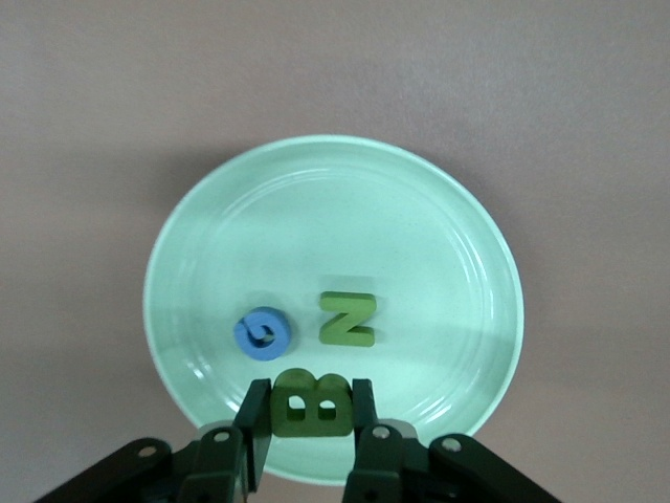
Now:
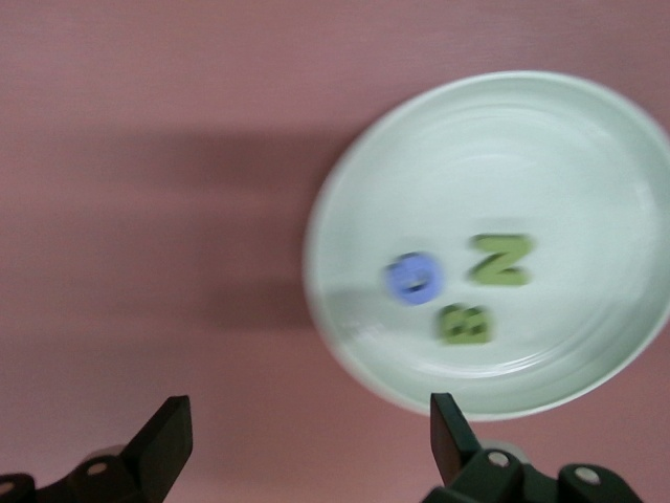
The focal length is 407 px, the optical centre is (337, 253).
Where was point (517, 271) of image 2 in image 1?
[366, 331]
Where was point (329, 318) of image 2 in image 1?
[164, 370]
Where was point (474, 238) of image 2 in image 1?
[322, 295]
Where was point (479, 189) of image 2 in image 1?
[323, 245]
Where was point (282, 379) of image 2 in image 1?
[133, 430]
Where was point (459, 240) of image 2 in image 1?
[306, 296]
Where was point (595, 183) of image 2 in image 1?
[438, 247]
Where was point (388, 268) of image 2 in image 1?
[233, 322]
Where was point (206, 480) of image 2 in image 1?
out of view
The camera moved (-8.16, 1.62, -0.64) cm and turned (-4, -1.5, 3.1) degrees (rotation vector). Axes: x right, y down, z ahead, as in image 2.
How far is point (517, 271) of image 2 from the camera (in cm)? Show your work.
Match in image 1: (366, 331)
Lens distortion: small
Corrected for the turn = (366, 331) rotated by (4, 1.5, -3.1) degrees = (380, 300)
Parallax in x = 380 − 517 = -137 px
Pixels from centre = 380 − 337 = 43 px
Depth = (focal length × move right − pixels from centre × move ahead) ÷ parallax = (407 × (-8.16) − 43 × (-0.64)) ÷ (-137) = (-3321.12 − (-27.52)) ÷ (-137) = -3293.6 ÷ (-137) = 24.0 cm
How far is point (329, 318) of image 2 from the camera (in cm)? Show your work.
Match in image 1: (164, 370)
Lens distortion: small
Corrected for the turn = (164, 370) rotated by (4, 1.5, -3.1) degrees = (185, 347)
Parallax in x = 185 − 329 = -144 px
Pixels from centre = 185 − 337 = -152 px
Depth = (focal length × move right − pixels from centre × move ahead) ÷ parallax = (407 × (-8.16) − (-152) × (-0.64)) ÷ (-144) = (-3321.12 − 97.28) ÷ (-144) = -3418.4 ÷ (-144) = 23.7 cm
